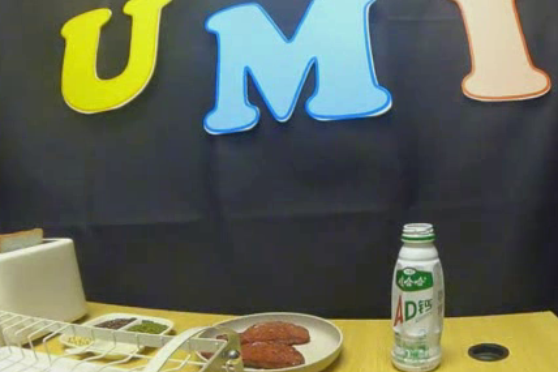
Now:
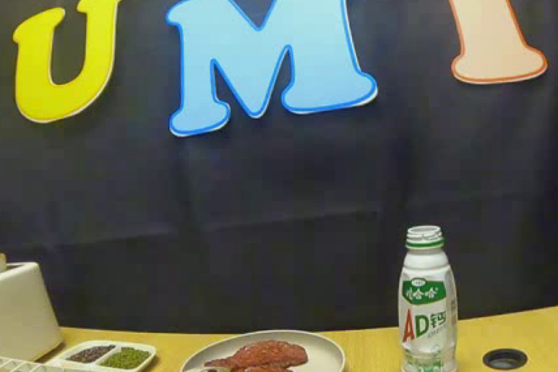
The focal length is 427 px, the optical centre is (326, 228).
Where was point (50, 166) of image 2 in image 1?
[90, 153]
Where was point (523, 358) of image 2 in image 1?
[505, 352]
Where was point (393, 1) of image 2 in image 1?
[412, 21]
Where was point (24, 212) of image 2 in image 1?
[62, 193]
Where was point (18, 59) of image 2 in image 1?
[65, 53]
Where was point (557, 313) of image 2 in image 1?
[546, 318]
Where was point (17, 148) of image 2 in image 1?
[59, 134]
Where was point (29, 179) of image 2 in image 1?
[68, 165]
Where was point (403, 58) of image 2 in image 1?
[418, 73]
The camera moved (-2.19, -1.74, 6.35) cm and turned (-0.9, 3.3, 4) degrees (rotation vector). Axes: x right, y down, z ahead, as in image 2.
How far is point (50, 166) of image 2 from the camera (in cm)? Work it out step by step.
In image 1: (90, 153)
Lens distortion: too large to triangulate
Estimated depth ≈ 66.1 cm
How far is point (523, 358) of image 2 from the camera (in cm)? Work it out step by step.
In image 1: (505, 352)
Lens distortion: too large to triangulate
Estimated depth ≈ 44.4 cm
